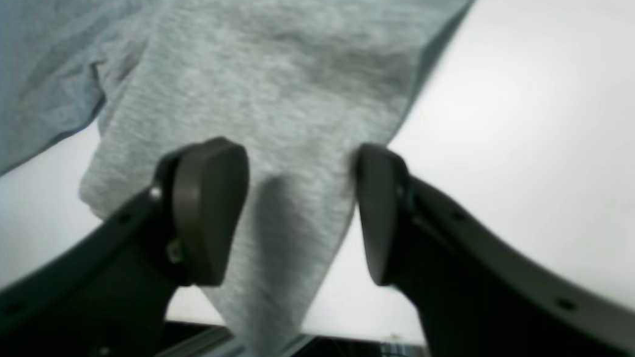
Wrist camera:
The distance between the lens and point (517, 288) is 5.7 cm.
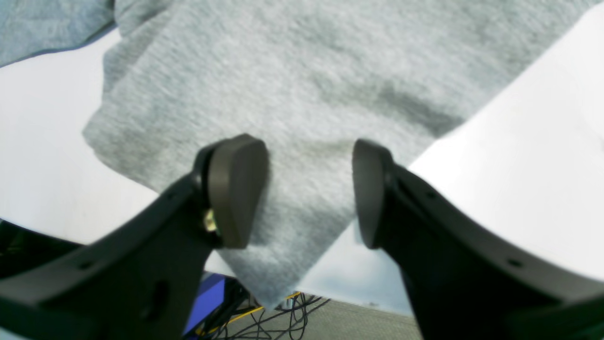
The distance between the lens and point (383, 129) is 11.8 cm.
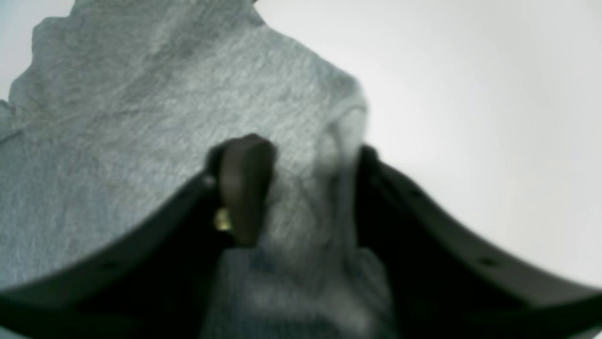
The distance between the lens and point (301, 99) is 11.2 cm.
